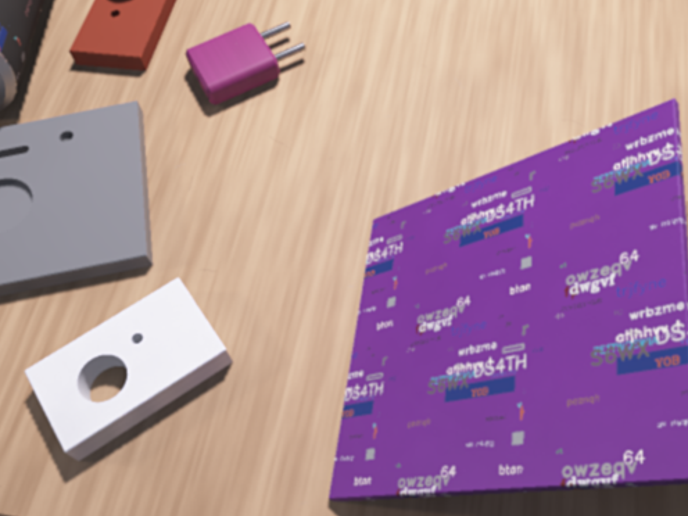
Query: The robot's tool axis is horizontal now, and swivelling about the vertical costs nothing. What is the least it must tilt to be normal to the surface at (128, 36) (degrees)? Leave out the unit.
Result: 90
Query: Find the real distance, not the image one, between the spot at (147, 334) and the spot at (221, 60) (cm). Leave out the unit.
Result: 16.1
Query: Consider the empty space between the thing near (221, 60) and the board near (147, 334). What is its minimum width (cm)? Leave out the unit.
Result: 11.1
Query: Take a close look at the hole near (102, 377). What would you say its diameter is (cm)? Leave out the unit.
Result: 2.2
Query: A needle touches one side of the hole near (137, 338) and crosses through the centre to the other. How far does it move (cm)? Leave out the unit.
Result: 0.5
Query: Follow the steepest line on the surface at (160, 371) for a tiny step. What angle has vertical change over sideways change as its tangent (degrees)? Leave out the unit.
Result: 0
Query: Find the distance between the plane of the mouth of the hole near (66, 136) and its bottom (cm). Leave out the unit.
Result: 0.4
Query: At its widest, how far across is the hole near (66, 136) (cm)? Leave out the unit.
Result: 0.7
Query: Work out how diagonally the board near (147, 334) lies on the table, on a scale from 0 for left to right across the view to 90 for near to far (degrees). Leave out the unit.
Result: 34
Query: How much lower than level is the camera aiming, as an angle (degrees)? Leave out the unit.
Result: 59
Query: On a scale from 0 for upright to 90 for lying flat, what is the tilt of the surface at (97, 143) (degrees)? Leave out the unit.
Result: 90
